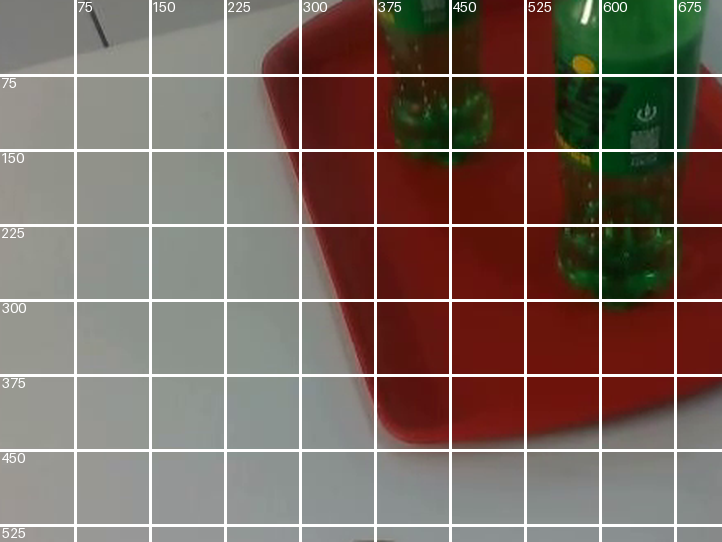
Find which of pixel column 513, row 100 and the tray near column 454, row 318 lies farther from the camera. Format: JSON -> {"value": "pixel column 513, row 100"}
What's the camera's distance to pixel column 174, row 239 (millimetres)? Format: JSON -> {"value_mm": 595}
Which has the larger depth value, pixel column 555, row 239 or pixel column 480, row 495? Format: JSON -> {"value": "pixel column 555, row 239"}
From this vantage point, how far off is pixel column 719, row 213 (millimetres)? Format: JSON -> {"value_mm": 540}
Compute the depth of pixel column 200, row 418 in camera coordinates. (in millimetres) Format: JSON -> {"value_mm": 503}
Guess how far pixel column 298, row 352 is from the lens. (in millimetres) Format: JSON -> {"value_mm": 522}
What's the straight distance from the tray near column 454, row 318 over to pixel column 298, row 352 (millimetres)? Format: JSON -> {"value_mm": 83}
